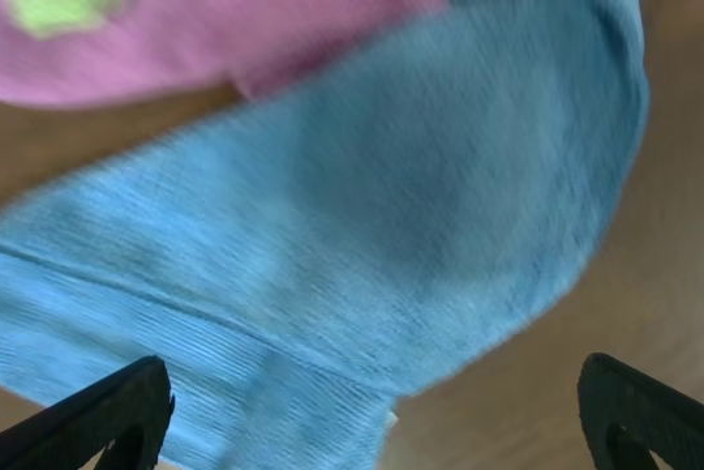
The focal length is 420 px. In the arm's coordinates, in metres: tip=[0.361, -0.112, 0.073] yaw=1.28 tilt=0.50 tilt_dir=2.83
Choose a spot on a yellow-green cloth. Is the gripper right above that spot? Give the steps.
Yellow-green cloth: at (48, 24)
Where the gripper would land: (366, 329)
Gap right in the picture ~ -0.107 m
Gap up in the picture ~ 0.107 m
Picture right, in the arm's axes = (cos(yaw), sin(yaw)) = (cos(1.28), sin(1.28)) = (0.287, 0.958)
Picture up, in the arm's axes = (-sin(yaw), cos(yaw)) = (-0.958, 0.287)
Move = gap right * picture right + gap up * picture up = -0.107 * (0.287, 0.958) + 0.107 * (-0.958, 0.287) = (-0.133, -0.072) m
Target = tip + move = (0.361, -0.112) + (-0.133, -0.072) = (0.228, -0.184) m
Length of the move = sqrt((-0.133)**2 + (-0.072)**2) = 0.151 m
Lined up (within 0.02 m)? 0.151 >= 0.02, so no
